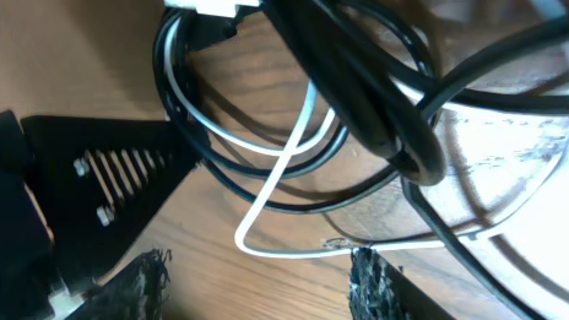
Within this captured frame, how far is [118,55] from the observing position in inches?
8.52

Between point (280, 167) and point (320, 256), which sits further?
point (320, 256)

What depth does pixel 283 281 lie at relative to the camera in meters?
0.233

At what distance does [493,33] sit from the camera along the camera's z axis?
0.109 m

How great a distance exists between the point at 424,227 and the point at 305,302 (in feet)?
0.335

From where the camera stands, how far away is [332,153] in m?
0.157

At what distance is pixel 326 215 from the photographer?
7.18 inches

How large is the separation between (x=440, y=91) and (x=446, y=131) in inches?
0.72

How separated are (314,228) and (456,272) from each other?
6.3 cm

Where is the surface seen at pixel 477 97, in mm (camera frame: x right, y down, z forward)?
(55, -18, 118)

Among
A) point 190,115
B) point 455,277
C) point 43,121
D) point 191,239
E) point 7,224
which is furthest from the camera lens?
point 191,239

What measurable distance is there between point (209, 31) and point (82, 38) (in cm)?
12.0

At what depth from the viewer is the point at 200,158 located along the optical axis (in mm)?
183

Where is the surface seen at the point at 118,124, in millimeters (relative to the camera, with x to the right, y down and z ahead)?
(-66, -14, 153)

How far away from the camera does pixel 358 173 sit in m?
0.160

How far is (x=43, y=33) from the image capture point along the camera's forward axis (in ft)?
0.840

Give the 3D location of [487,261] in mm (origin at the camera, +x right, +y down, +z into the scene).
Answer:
(70, 35, 147)

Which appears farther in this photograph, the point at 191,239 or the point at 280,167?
the point at 191,239

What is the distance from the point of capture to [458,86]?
0.116m

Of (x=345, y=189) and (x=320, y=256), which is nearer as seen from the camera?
(x=345, y=189)

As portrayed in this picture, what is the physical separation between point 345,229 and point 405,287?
9.7cm

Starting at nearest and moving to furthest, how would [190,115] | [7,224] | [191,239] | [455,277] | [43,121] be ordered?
1. [7,224]
2. [43,121]
3. [455,277]
4. [190,115]
5. [191,239]

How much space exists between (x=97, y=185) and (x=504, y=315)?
156mm
